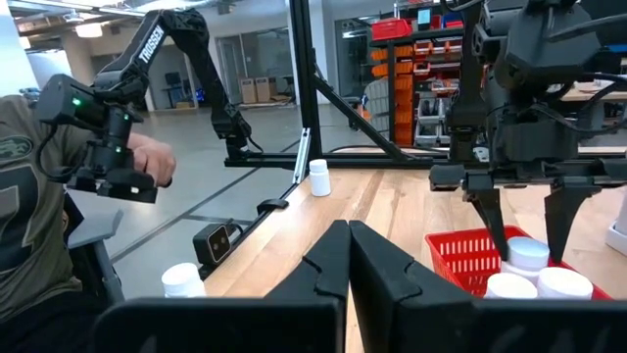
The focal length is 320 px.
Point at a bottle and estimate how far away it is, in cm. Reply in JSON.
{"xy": [318, 171], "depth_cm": 64.9}
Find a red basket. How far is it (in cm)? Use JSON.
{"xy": [464, 254], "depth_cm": 38.1}
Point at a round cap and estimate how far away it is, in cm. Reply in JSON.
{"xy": [527, 249], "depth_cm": 31.0}
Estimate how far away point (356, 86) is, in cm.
441.4
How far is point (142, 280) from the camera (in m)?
1.846
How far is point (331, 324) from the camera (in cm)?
3.6
